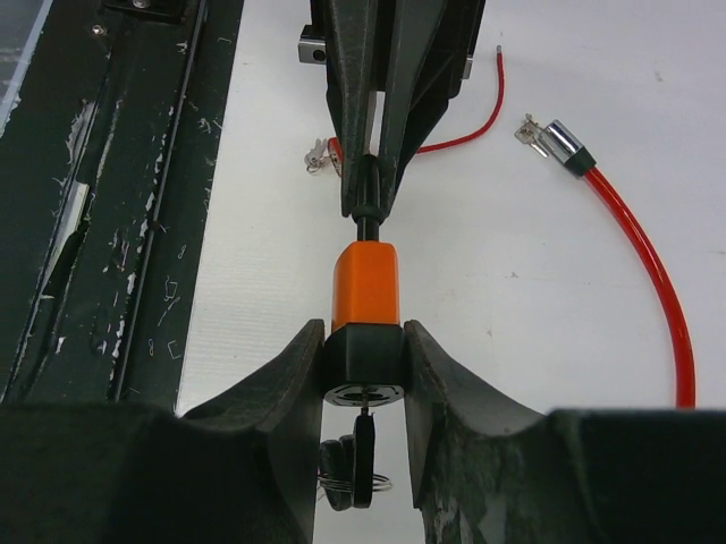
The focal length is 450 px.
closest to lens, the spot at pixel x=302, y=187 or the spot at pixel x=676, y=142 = the spot at pixel x=302, y=187
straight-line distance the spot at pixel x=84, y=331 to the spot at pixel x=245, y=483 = 31.3 centimetres
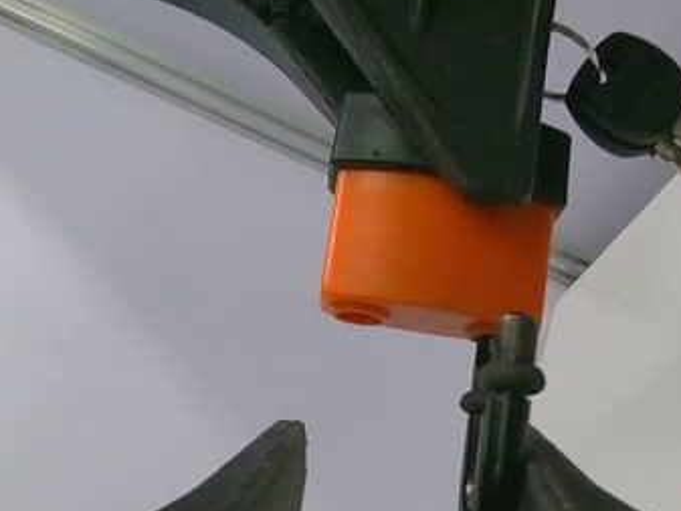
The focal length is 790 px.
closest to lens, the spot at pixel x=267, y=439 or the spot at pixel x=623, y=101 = the spot at pixel x=267, y=439
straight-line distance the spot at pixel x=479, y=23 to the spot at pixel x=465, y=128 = 2.0 centimetres
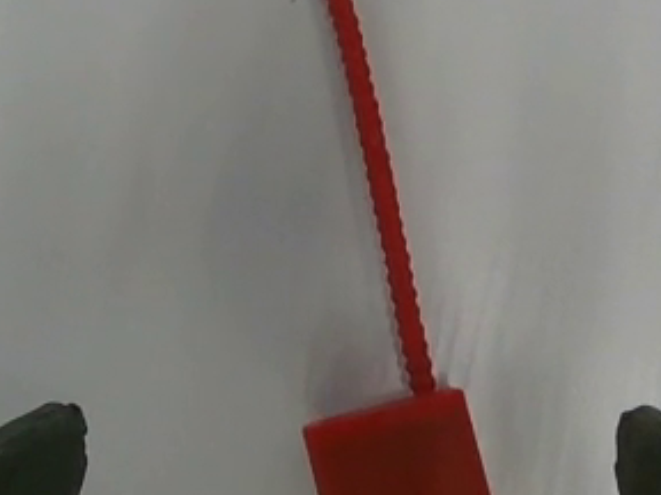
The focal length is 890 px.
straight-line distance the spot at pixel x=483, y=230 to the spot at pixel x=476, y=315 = 1.8 centimetres
